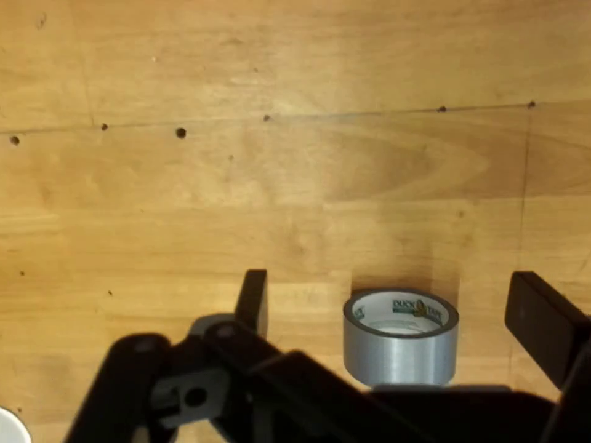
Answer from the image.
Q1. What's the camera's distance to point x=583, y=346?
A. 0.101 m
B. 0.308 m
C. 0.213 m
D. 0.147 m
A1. A

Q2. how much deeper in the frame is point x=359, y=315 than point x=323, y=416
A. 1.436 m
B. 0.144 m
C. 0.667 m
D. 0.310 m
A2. D

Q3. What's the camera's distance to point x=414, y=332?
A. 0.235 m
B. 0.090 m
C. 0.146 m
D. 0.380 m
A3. D

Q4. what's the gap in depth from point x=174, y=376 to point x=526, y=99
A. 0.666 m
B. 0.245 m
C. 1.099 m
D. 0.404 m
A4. B

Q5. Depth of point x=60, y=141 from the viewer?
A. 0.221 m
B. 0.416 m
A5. B

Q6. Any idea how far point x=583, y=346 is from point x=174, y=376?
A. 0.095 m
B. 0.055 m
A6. A

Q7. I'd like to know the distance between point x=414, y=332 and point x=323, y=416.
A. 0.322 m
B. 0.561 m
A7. A

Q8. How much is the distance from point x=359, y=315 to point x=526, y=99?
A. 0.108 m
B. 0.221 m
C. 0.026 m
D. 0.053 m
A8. B

